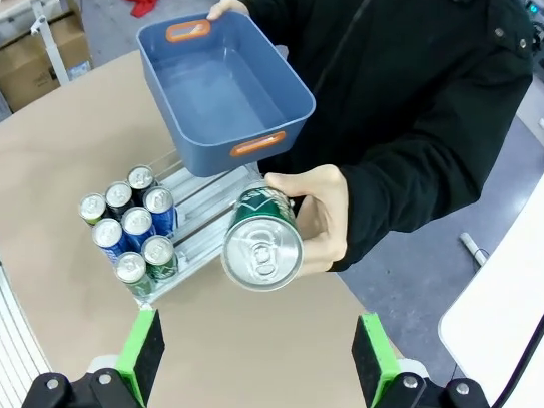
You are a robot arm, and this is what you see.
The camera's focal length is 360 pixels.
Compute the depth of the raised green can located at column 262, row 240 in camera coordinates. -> 8.5 inches
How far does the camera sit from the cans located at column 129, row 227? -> 22.6 inches
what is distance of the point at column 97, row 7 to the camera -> 91.1 inches
